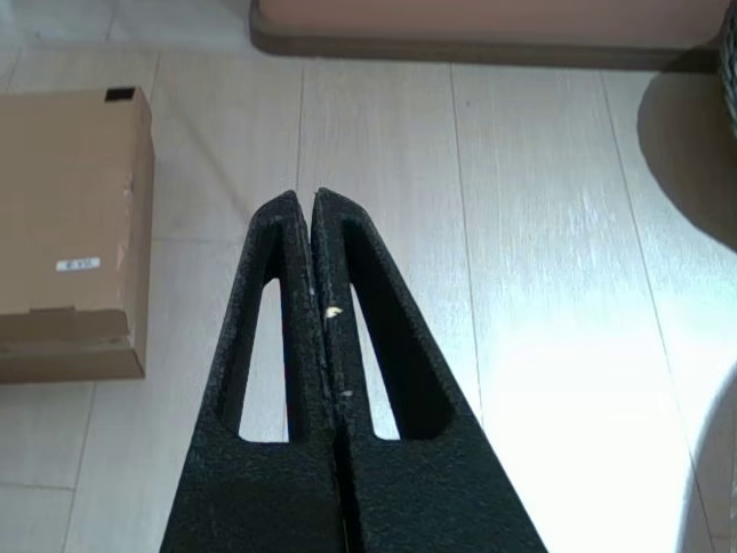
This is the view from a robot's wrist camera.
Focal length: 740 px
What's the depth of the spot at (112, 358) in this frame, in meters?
About 0.713 m.

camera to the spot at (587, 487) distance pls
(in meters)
About 0.766 m.

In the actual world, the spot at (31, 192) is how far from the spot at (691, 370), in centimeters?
About 70.8 cm.

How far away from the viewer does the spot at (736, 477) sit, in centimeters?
About 78.9 cm.

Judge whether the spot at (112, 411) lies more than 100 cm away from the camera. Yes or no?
No.

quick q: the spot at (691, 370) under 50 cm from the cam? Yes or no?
No.

